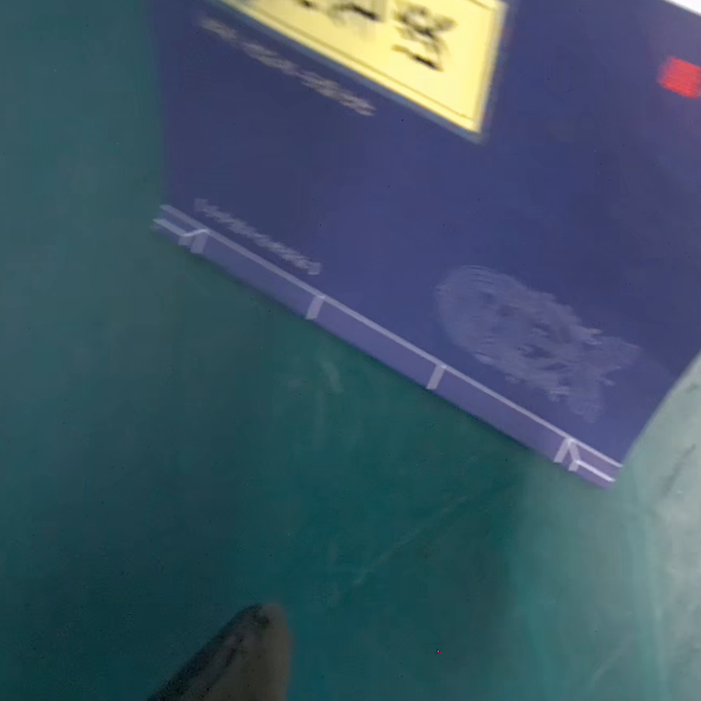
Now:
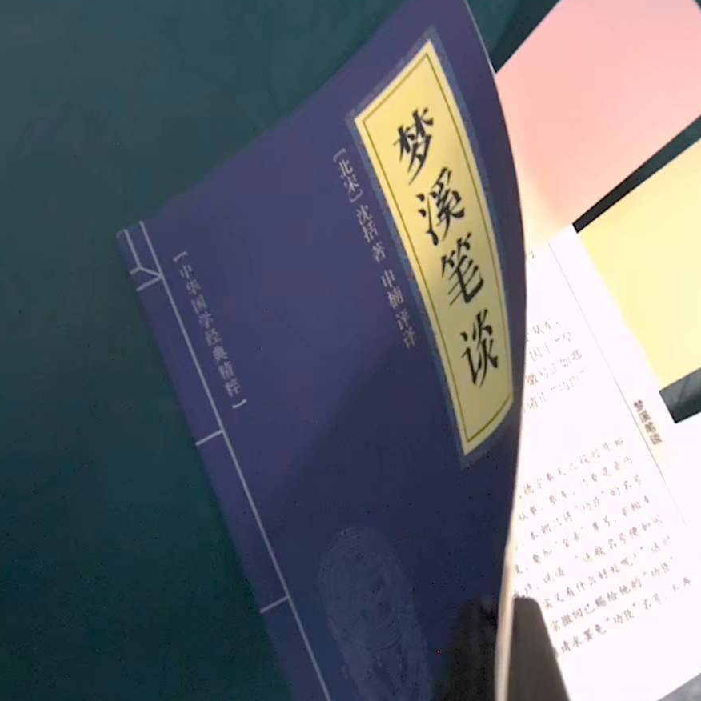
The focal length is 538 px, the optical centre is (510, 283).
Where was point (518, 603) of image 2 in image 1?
moved
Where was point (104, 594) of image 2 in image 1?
[115, 475]
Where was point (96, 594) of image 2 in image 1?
[109, 477]
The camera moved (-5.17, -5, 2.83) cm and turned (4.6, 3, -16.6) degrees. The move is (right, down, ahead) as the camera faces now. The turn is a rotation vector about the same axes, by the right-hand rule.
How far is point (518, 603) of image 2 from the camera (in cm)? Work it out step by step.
In image 1: it moved, so can't triangulate
Depth ~ 8.9 cm
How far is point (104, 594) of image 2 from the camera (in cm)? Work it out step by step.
In image 1: (115, 475)
Lens distortion: small, but non-square pixels can throw off triangulation
Depth ~ 15.8 cm
